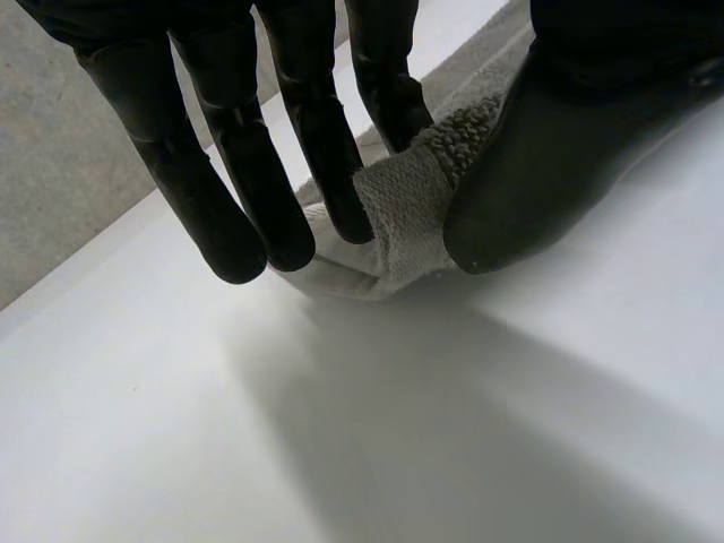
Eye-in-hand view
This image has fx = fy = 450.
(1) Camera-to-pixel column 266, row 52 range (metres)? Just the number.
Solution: 0.656
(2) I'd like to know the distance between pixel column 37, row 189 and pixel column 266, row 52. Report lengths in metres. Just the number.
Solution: 0.362
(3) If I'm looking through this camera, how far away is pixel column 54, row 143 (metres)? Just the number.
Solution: 0.553
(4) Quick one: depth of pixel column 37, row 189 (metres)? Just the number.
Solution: 0.557
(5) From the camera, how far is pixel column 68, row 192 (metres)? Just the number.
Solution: 0.575
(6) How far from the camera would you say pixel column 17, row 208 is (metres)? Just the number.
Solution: 0.552
